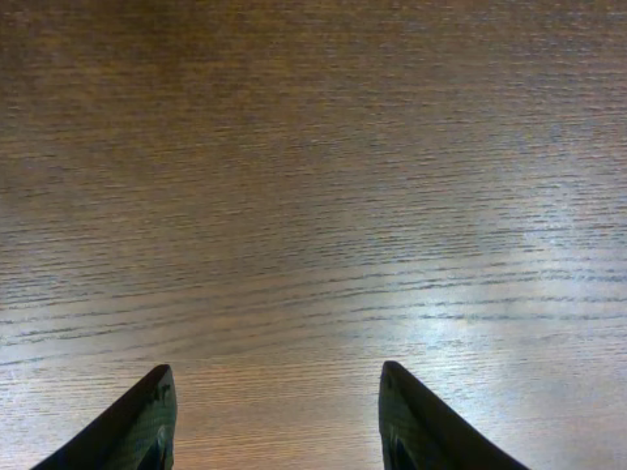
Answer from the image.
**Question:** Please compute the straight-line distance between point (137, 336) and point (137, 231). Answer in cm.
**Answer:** About 4.9 cm

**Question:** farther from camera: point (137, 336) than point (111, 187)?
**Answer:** Yes

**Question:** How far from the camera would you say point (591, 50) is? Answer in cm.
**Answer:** About 14.2 cm

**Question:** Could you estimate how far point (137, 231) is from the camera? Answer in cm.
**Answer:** About 14.7 cm

